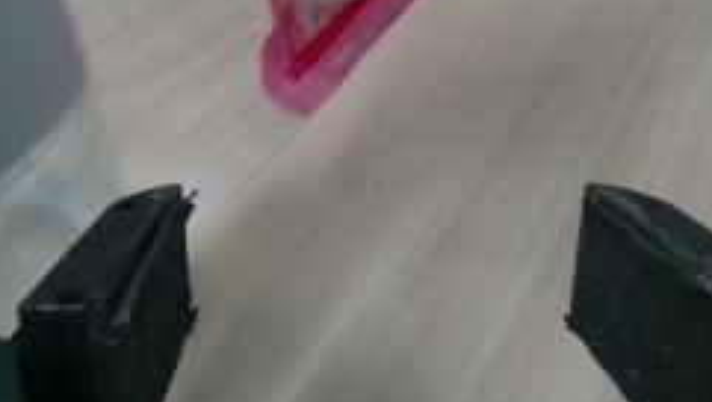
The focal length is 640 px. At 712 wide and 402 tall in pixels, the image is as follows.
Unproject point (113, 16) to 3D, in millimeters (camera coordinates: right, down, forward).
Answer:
(-89, -68, 229)

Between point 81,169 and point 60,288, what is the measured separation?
0.399ft

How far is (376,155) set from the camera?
190mm

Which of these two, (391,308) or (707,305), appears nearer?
(707,305)

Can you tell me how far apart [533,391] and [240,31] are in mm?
154

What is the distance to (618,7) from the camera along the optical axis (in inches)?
9.79

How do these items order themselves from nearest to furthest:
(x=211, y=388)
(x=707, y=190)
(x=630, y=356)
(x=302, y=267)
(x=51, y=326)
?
(x=51, y=326) → (x=630, y=356) → (x=211, y=388) → (x=302, y=267) → (x=707, y=190)

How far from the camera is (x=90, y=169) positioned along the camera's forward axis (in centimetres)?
18.0

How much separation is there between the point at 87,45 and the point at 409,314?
0.147 m

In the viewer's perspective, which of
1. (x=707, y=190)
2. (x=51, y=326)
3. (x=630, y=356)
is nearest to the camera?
(x=51, y=326)

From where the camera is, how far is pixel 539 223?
0.178 meters

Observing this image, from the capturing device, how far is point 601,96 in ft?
0.700

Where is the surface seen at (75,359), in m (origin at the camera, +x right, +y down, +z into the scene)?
(-0.029, 0.016, 0.066)

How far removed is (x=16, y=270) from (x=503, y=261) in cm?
12.3

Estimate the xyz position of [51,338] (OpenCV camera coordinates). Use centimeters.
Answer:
(-3.2, 1.4, 6.5)

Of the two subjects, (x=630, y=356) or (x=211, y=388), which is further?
(x=211, y=388)

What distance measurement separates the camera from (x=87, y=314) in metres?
0.065

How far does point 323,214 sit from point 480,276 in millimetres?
44

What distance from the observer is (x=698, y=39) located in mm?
238

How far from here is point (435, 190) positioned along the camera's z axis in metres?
0.183

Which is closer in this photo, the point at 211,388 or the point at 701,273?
the point at 701,273

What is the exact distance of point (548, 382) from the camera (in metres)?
0.148
